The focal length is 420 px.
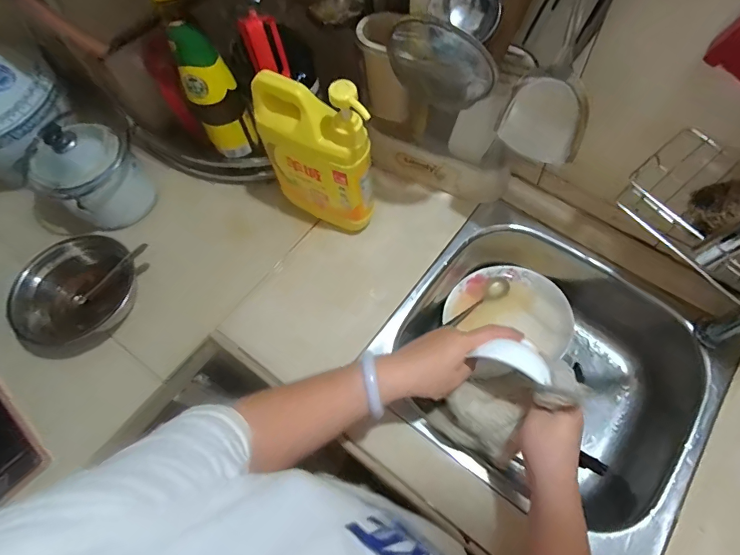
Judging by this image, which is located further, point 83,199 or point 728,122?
point 83,199

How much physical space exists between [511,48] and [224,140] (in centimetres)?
43.0

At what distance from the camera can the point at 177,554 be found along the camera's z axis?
23.5 cm

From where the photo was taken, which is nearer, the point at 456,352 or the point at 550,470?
the point at 550,470

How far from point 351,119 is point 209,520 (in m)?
0.388

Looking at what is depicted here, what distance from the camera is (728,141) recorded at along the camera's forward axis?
0.412 meters

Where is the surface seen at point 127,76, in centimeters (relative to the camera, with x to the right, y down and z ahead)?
(-36.2, -30.5, 67.6)

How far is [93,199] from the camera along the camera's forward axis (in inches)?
24.59

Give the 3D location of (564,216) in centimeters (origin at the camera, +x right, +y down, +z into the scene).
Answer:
(30.9, -9.7, 62.4)

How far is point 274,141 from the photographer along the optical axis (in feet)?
1.825

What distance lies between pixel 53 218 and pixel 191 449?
24.65 inches

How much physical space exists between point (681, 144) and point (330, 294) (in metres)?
0.509

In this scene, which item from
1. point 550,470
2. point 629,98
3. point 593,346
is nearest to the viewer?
point 550,470

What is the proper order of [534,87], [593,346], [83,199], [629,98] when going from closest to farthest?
1. [534,87]
2. [629,98]
3. [83,199]
4. [593,346]

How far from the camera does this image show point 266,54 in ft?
1.893

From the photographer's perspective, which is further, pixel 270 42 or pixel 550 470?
pixel 270 42

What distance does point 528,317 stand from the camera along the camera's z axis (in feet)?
2.272

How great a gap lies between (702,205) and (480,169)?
11.67 inches

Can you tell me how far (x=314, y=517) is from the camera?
0.303m

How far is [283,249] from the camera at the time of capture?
0.661m

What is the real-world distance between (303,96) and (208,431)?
14.08 inches

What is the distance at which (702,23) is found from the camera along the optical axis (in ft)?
1.200

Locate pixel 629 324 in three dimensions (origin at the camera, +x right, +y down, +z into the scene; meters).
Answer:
(0.494, 0.089, 0.739)
